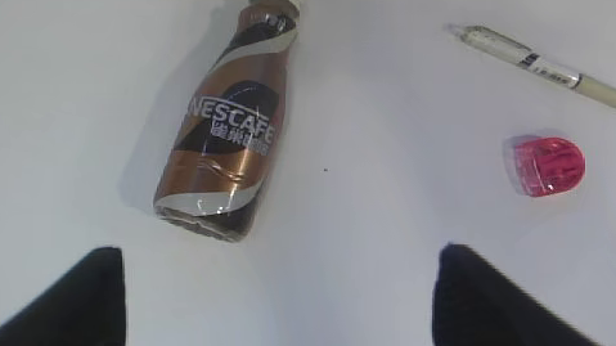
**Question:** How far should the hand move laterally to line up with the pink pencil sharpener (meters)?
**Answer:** Right: 0.180 m

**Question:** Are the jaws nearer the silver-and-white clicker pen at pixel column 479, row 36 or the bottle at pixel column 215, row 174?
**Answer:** The bottle

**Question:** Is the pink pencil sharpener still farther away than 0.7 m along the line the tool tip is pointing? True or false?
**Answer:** False

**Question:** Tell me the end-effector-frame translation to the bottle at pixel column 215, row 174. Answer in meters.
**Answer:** Left: 0.033 m, down: 0.075 m, forward: 0.207 m

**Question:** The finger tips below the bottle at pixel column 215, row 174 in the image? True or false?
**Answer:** True

